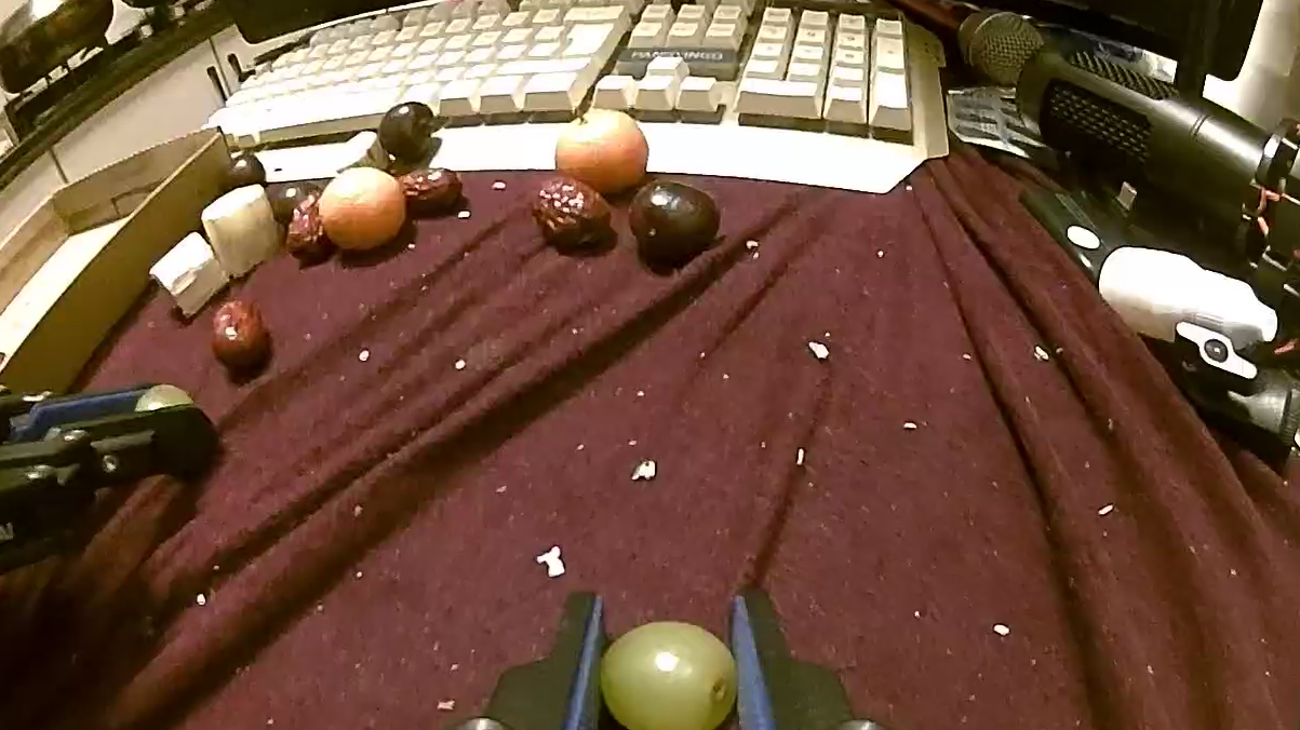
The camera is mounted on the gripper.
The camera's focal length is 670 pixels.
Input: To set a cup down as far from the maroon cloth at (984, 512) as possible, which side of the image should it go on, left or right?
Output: left
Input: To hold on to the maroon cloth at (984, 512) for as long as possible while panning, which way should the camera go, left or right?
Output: right
